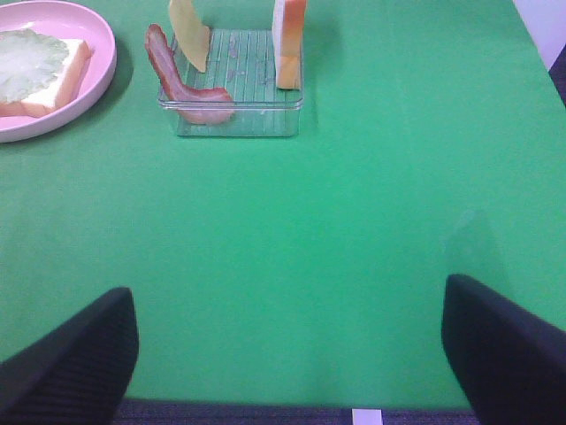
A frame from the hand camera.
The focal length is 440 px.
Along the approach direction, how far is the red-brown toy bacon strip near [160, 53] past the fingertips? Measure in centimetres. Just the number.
32.2
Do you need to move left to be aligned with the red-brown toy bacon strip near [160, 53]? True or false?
True.
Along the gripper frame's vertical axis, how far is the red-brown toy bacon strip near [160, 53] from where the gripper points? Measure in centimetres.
up 5.0
